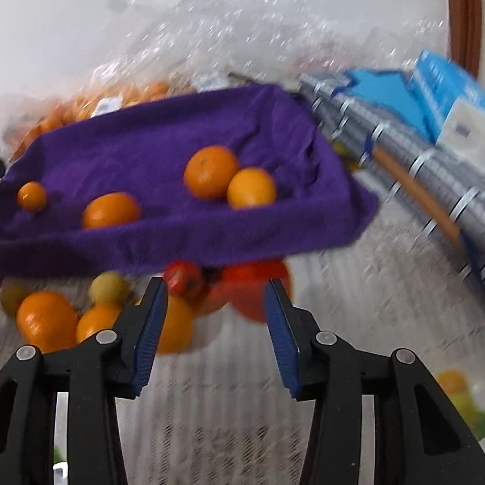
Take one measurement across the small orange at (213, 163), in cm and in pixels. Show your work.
Physical span ~ 4.3 cm
Endpoints: (197, 197), (223, 146)
Apparent span = sqrt((223 - 197)**2 + (197 - 146)**2) = 57 px
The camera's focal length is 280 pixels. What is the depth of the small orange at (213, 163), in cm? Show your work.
Distance from the camera = focal length * physical span / apparent span = 280 * 4.3 / 57 = 21.1 cm
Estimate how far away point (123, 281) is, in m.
0.158
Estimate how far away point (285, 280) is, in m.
0.160
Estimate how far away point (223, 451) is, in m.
0.095
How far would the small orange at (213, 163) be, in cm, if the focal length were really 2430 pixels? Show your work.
Distance from the camera = focal length * physical span / apparent span = 2430 * 4.3 / 57 = 183.3 cm
